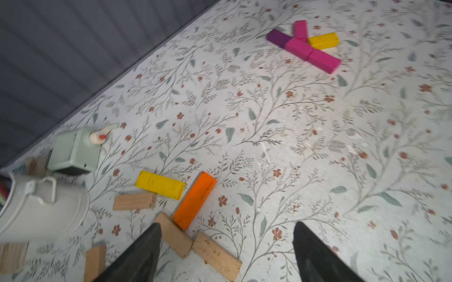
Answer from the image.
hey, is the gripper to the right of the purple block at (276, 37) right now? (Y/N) N
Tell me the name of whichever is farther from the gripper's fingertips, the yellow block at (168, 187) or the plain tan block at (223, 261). the yellow block
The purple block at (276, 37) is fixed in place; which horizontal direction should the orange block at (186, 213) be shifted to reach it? right
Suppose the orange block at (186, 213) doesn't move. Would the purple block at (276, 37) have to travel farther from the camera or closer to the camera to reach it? closer
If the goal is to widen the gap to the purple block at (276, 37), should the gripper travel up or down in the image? down
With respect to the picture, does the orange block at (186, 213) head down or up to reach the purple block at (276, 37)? up
